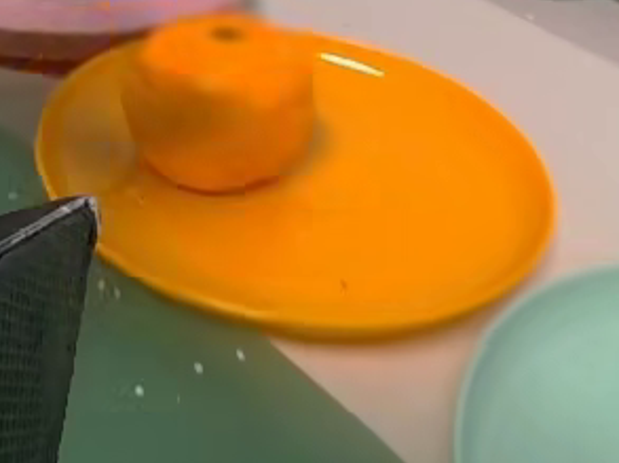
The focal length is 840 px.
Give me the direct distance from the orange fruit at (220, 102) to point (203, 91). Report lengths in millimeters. Approx. 7mm
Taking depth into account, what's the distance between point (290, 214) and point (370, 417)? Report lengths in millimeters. Approx. 89mm
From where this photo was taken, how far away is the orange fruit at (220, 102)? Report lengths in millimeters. Approx. 276mm
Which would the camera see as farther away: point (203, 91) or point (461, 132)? Point (461, 132)
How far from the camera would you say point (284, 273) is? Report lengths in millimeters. Approx. 277mm
